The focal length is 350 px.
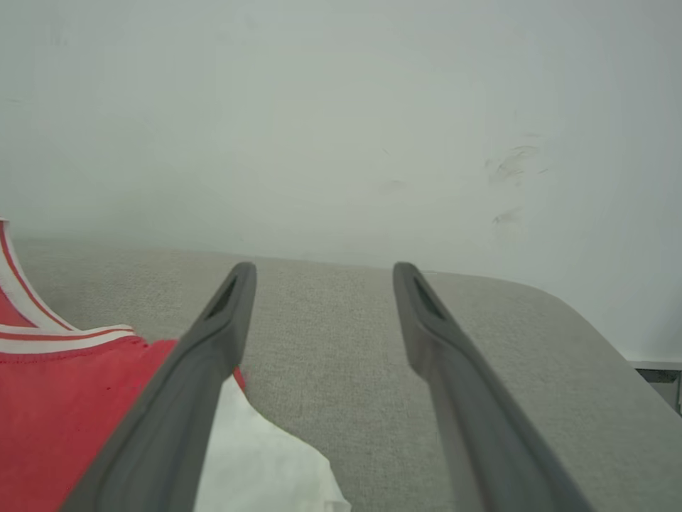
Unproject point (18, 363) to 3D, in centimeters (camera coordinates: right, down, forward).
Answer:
(-19.9, 6.7, 19.6)

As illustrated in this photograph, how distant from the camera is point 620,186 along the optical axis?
61.7 centimetres

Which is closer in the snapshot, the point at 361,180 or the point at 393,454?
the point at 393,454

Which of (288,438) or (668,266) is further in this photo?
(668,266)

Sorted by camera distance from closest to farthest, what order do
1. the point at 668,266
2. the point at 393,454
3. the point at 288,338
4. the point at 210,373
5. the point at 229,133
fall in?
the point at 210,373 < the point at 393,454 < the point at 288,338 < the point at 229,133 < the point at 668,266

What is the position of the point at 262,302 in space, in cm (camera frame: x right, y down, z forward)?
(-7.9, 4.6, 34.1)

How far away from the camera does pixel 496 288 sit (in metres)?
0.45

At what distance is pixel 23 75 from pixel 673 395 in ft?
4.67

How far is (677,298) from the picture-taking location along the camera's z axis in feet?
2.42

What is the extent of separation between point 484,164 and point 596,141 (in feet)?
0.61

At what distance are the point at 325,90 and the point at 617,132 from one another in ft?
1.58

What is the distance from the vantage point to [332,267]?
446 mm

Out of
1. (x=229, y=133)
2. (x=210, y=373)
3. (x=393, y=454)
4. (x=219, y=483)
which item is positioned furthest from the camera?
(x=229, y=133)

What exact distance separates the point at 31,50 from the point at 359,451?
2.357 feet

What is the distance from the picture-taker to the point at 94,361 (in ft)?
0.70

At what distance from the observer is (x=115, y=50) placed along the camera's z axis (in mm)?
494

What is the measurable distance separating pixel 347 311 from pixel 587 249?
1.868 feet

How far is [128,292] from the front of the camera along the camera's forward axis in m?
0.33

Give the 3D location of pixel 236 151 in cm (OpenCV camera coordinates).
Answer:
(-17.6, -17.6, 56.7)

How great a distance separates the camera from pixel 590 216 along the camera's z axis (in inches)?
25.22

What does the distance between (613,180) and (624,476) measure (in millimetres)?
550

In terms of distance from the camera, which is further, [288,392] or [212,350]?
[288,392]

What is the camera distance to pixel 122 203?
23.70 inches
